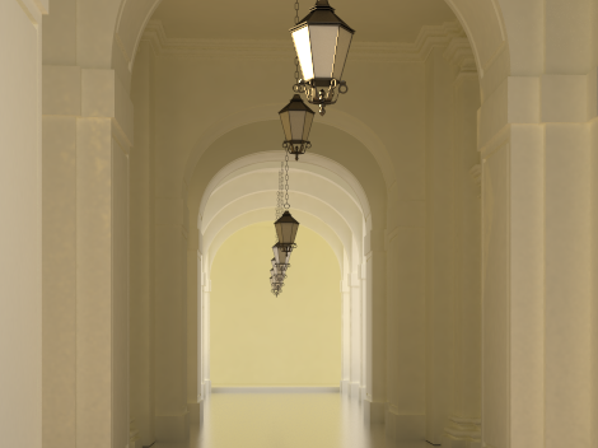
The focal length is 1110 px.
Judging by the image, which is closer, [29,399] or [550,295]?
[29,399]

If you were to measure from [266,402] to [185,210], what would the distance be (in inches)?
533

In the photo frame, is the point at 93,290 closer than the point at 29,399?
No

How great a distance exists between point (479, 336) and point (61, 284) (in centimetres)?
849

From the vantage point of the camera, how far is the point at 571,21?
33.7 ft

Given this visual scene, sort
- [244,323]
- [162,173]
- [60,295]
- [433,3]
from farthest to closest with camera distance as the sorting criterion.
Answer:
[244,323], [162,173], [433,3], [60,295]

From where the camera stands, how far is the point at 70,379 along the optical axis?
9.77 meters

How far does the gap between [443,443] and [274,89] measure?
21.2 feet

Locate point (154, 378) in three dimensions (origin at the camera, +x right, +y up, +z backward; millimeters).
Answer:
(-2361, -2530, -18157)

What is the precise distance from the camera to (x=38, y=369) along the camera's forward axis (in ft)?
22.1

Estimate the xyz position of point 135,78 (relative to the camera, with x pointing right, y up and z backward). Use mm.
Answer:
(-2534, 2234, -17824)

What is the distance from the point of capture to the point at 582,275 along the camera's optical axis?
10.0 m

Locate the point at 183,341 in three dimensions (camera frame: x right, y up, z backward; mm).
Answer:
(-1960, -2010, -18965)

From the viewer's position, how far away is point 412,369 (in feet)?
60.5

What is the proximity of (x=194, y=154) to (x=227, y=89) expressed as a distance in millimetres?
1263

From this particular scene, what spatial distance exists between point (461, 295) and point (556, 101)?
7.25m

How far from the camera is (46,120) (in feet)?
32.9

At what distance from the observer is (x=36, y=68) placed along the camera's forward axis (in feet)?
22.5

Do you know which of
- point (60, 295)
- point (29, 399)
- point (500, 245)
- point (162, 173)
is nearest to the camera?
point (29, 399)

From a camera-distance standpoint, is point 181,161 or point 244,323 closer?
point 181,161

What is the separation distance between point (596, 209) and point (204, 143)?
34.8ft

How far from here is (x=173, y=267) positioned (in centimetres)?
1850

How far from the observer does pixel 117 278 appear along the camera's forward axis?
1044 centimetres
